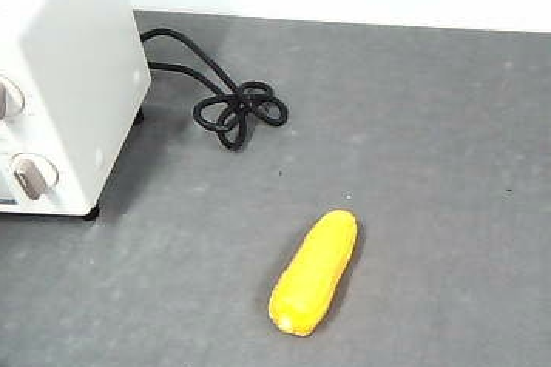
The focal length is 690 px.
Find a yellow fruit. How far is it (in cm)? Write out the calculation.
Location: (314, 272)
Edge pixels: (291, 257), (339, 284)
Size in the image = √((339 − 291)² + (284 − 257)²) = 55 px
Actual size ≈ 4.5 cm
Depth = focal length × actual size ÷ size in the image = 690 × 4.5 ÷ 55 = 56.5 cm
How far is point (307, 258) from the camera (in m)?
0.560
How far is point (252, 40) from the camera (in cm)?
83.5
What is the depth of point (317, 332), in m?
0.561
